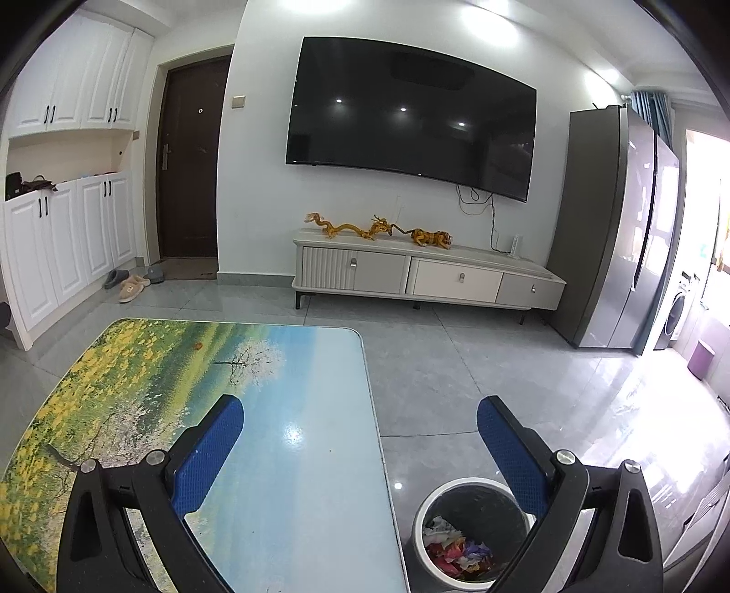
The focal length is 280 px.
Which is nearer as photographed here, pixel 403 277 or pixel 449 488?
pixel 449 488

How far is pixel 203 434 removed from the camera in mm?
74

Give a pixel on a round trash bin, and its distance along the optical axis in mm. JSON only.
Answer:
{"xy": [470, 529], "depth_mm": 474}

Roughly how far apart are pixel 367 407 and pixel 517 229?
1899mm

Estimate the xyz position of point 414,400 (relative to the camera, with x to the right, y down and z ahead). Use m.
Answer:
(0.209, 0.320, 1.045)

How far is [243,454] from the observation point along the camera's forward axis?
28.3cm

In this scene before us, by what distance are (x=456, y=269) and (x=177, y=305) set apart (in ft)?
5.615

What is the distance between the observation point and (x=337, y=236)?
5.057 feet

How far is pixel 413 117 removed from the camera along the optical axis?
1305 millimetres

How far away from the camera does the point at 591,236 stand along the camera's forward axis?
134.0cm

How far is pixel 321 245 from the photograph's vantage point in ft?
4.670

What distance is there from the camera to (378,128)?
1.337 m

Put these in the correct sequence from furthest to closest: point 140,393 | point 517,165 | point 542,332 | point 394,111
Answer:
point 542,332 > point 517,165 > point 394,111 > point 140,393

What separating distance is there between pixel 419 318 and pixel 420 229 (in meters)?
0.571

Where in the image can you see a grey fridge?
(616, 228)

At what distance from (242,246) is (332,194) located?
0.687 meters

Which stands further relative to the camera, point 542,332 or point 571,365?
point 542,332

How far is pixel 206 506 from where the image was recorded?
212 millimetres

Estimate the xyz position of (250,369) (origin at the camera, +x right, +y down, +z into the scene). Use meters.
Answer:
(-0.174, 0.082, 0.417)
